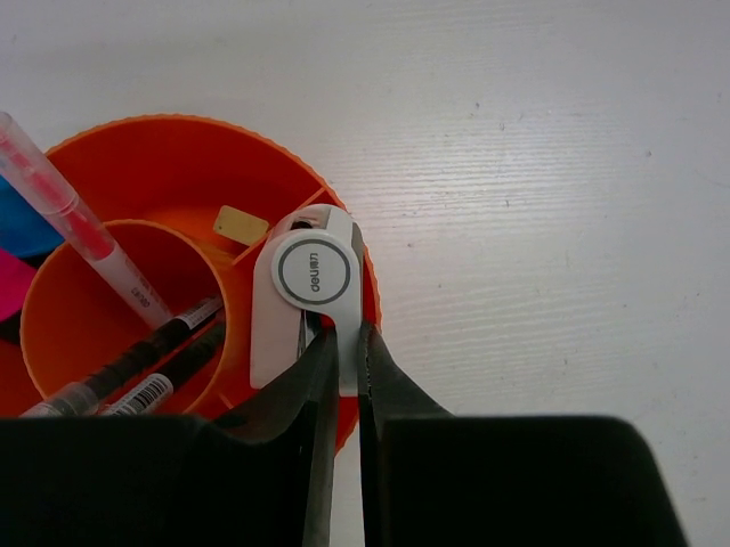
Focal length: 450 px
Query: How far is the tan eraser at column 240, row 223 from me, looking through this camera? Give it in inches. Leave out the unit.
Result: 7.1
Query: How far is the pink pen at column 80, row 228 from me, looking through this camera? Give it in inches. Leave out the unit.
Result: 4.7
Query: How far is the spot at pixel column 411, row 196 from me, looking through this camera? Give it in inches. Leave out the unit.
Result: 10.1
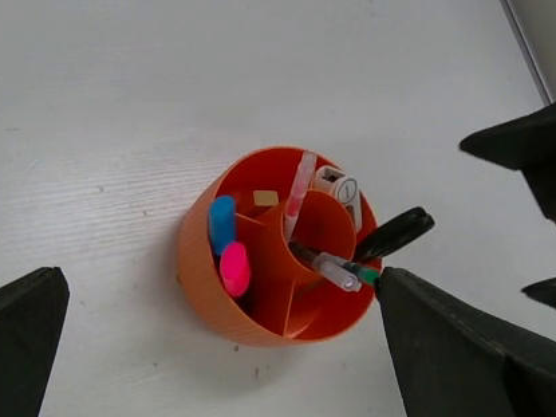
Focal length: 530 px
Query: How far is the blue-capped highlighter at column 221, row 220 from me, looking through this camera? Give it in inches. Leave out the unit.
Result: 13.5
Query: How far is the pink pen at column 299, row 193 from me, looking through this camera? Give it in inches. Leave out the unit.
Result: 13.8
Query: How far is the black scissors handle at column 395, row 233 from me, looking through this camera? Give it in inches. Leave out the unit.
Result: 14.4
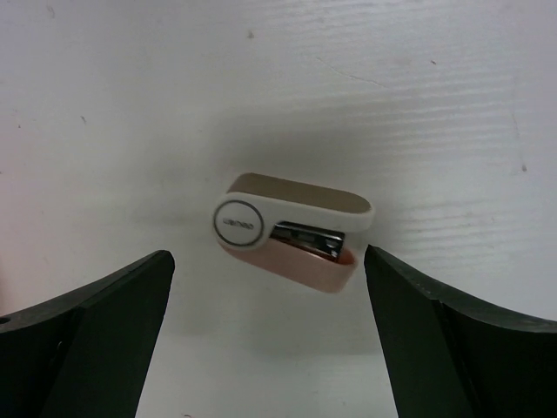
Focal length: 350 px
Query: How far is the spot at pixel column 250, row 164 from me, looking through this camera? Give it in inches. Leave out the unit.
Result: 6.2
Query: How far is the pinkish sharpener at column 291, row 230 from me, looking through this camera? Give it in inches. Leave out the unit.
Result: 5.6
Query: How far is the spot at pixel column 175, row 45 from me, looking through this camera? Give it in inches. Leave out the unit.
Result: 5.6
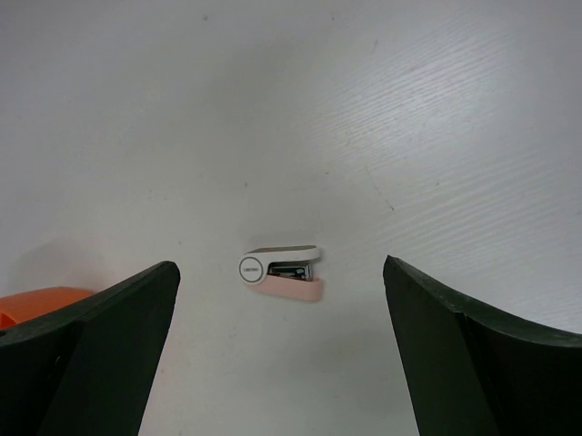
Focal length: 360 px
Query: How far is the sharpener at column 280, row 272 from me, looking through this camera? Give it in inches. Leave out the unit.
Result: 11.0
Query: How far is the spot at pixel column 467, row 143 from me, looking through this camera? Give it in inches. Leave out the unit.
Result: 10.0
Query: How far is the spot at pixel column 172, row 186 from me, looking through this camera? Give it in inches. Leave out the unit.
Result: 13.2
